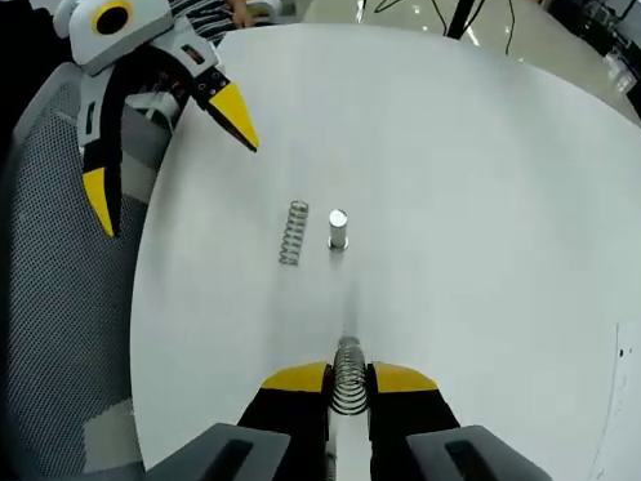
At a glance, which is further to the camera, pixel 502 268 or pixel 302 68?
pixel 302 68

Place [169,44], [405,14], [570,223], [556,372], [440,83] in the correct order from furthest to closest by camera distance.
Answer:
[405,14] → [440,83] → [570,223] → [556,372] → [169,44]

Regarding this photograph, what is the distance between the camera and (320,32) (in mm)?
318

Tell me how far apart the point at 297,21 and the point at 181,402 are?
220.1cm

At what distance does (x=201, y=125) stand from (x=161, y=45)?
13.9cm

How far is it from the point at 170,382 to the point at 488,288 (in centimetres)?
29.8

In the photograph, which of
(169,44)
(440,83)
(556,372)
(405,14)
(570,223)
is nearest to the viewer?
(169,44)

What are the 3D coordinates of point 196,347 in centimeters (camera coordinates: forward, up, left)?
(20.5, -9.1, 10.7)

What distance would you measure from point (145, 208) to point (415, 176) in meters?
0.287

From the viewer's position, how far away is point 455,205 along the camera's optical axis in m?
0.231

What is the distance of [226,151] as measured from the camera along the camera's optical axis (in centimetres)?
25.9

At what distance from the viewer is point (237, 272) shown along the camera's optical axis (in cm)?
22.2

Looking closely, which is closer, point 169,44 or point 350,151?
point 169,44

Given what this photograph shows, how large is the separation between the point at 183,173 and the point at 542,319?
0.392m

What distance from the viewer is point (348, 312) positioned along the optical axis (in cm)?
20.9

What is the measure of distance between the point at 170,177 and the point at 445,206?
0.277m

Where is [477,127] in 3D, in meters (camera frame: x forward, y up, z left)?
(0.258, 0.133, -0.179)

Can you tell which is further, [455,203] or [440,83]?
[440,83]

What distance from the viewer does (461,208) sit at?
0.230m

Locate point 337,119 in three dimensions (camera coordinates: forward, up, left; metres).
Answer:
(0.264, 0.126, -0.016)

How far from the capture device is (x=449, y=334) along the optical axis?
199 mm

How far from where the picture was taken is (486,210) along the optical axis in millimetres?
228

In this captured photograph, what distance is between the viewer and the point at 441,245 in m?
0.221
